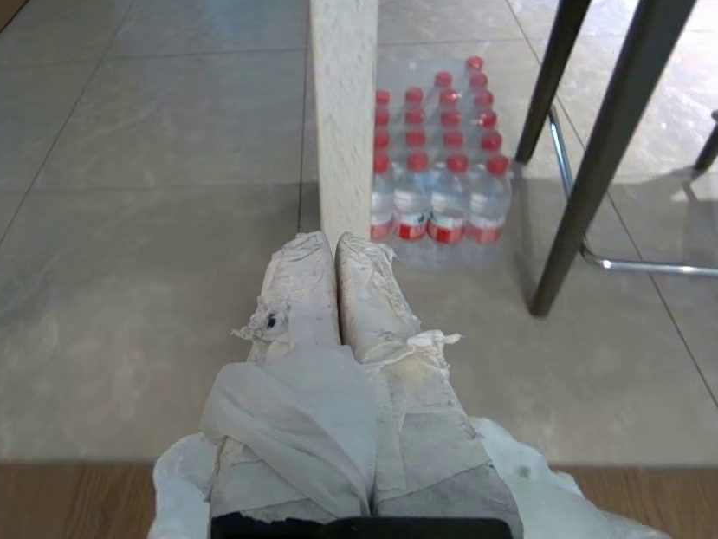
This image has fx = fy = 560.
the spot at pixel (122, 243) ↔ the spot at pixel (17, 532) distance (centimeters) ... 55.5
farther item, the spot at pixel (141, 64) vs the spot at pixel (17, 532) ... spot at pixel (141, 64)
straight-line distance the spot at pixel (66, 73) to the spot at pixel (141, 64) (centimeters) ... 22.1
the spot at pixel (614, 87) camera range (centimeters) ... 70.0
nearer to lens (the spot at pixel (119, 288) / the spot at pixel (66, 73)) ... spot at pixel (119, 288)
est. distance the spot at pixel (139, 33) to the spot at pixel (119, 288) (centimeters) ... 110.1
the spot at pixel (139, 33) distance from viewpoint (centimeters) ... 171.5
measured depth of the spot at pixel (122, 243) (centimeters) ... 106.6
